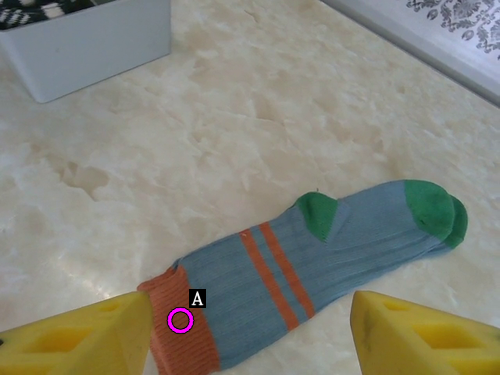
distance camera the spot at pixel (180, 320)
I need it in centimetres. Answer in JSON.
{"estimate_cm": 22.2}

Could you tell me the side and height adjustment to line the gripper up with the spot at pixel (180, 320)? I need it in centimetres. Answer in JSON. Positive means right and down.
{"right_cm": -5.1, "down_cm": 10.9}

